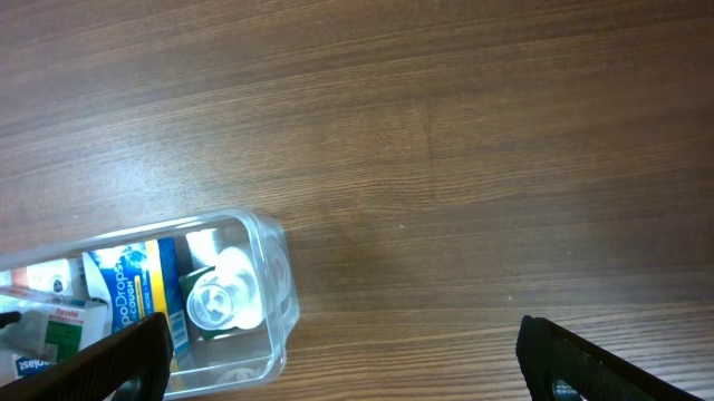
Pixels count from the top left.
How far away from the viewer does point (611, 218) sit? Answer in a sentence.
The depth of point (611, 218) is 0.328 m.
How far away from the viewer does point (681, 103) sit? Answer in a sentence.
The depth of point (681, 103) is 0.323 m.
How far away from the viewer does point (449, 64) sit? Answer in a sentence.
The depth of point (449, 64) is 0.345 m.
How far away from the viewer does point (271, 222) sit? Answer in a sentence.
The depth of point (271, 222) is 0.361 m.
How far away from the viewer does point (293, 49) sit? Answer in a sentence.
The depth of point (293, 49) is 0.362 m.
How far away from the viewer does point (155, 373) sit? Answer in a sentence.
The depth of point (155, 373) is 0.086 m.
